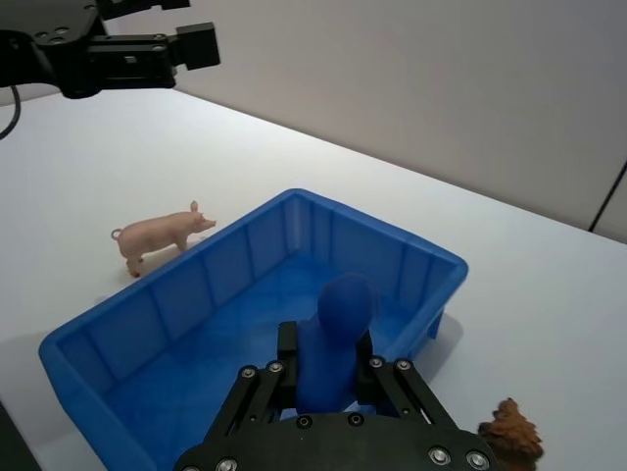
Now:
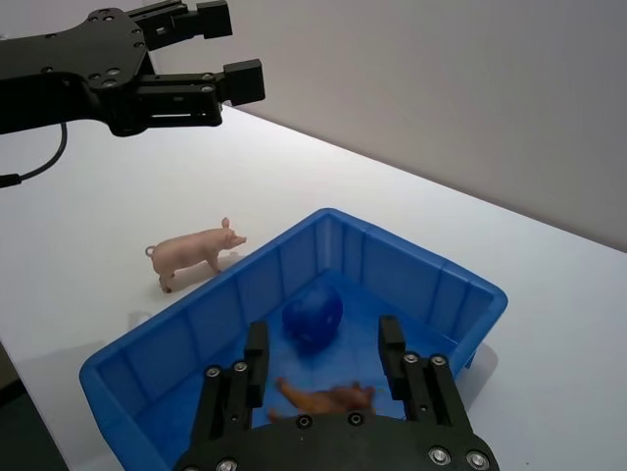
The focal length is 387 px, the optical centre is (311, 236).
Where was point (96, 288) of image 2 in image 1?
[59, 275]
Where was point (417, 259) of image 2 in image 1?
[383, 234]
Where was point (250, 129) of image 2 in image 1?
[219, 118]
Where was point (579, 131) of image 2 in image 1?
[535, 114]
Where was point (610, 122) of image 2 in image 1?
[562, 104]
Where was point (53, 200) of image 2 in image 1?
[12, 190]
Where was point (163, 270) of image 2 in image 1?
[130, 253]
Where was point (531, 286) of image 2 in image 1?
[493, 261]
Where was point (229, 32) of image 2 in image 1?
[187, 4]
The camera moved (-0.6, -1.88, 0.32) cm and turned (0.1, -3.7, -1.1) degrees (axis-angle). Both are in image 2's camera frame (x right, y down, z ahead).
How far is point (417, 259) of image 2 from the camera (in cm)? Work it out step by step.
Same point in image 1: (383, 234)
Lens distortion: small
Without the rotation = (383, 234) rotated by (-0.1, 3.7, 1.1) degrees = (409, 236)
Parallax in y = 236 - 259 = -23 px
Pixels from centre = 236 - 236 = 0 px
Depth = (focal length * move down - pixels from centre * move ahead) / parallax = (387 * (-1.88) - 0 * 0.32) / (-23) = (-727.56 - 0) / (-23) = -727.56 / (-23) = 31.6 cm
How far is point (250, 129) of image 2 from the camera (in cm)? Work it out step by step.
Same point in image 1: (219, 118)
Lens distortion: small
Without the rotation = (219, 118) rotated by (-0.1, 3.7, 1.1) degrees = (247, 119)
Parallax in y = 119 - 129 = -10 px
Pixels from centre = 119 - 236 = -117 px
Depth = (focal length * move down - pixels from centre * move ahead) / parallax = (387 * (-1.88) - (-117) * 0.32) / (-10) = (-727.56 - (-37.44)) / (-10) = -690.12 / (-10) = 69.0 cm
